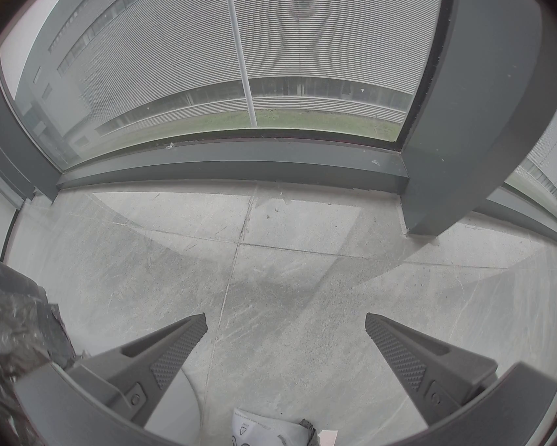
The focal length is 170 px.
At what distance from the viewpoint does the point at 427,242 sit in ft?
0.711

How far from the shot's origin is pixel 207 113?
11.14 inches

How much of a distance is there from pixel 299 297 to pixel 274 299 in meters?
0.032

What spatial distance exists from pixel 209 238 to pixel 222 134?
20.6cm

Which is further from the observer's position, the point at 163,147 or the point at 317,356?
the point at 163,147

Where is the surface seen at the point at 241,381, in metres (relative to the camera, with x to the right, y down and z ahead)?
(-0.047, 0.197, 0.161)

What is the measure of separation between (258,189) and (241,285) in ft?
0.518

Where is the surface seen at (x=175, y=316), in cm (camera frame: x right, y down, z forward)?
(-15.3, 13.4, 20.7)

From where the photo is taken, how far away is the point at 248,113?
10.91 inches

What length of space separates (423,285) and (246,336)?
10.14 inches

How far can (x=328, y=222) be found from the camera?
0.250 metres

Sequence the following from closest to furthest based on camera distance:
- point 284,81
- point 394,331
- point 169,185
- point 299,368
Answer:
point 394,331 < point 299,368 < point 284,81 < point 169,185

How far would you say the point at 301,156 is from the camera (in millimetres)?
261

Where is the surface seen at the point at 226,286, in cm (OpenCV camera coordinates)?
(-7.2, 8.7, 22.2)

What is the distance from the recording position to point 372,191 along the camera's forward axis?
26.7 centimetres

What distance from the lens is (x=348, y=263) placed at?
220mm

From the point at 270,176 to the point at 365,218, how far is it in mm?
170

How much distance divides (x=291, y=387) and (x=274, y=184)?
0.978ft

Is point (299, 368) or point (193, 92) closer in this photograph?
point (299, 368)

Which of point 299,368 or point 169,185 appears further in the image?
point 169,185

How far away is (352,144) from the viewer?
26.7 centimetres

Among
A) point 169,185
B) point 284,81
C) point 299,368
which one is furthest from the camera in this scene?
point 169,185

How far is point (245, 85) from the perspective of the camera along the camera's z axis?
234 mm
